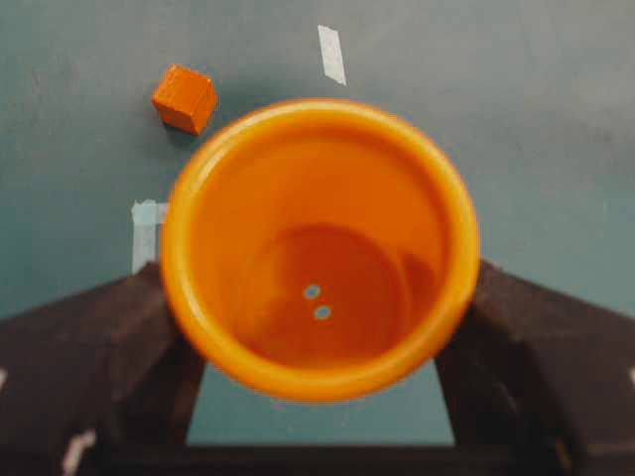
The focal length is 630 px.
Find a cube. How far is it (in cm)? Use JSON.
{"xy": [184, 99], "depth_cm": 34.3}
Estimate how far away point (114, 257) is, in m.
0.34
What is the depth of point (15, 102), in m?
0.37
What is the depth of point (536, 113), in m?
0.36
